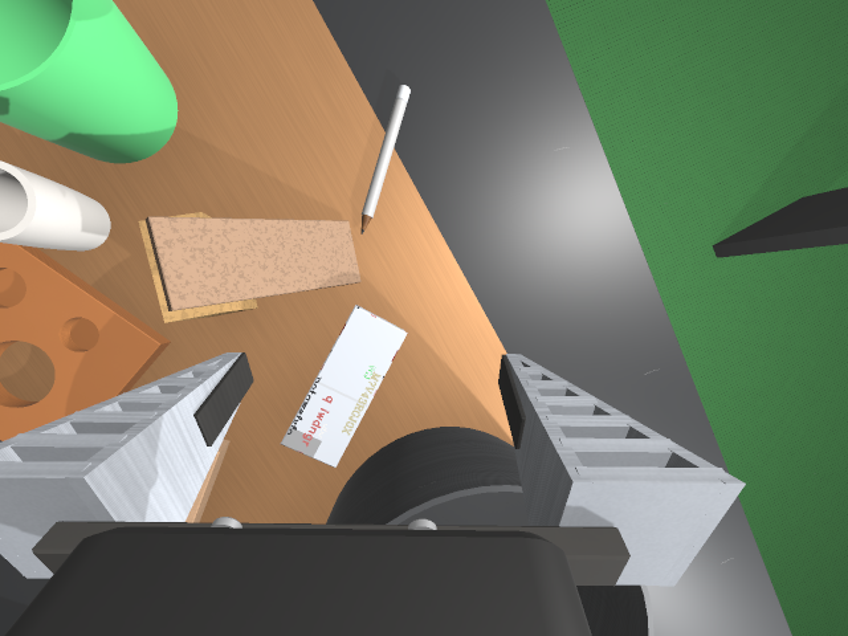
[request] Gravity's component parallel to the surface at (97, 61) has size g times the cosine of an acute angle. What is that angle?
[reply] About 3°
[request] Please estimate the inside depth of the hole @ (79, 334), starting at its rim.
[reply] About 9 millimetres
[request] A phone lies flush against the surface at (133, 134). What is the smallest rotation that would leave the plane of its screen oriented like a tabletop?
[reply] About 85°
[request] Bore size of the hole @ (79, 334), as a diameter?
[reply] About 22 millimetres
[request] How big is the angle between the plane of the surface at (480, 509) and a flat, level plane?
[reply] About 0°
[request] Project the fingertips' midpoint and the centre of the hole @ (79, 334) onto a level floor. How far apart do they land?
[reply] About 179 millimetres
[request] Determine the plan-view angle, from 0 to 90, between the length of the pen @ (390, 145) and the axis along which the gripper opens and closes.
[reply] About 73°
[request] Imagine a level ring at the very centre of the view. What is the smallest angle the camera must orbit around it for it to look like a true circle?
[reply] About 10°
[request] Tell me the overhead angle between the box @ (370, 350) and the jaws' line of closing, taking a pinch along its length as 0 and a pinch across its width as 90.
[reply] About 62°
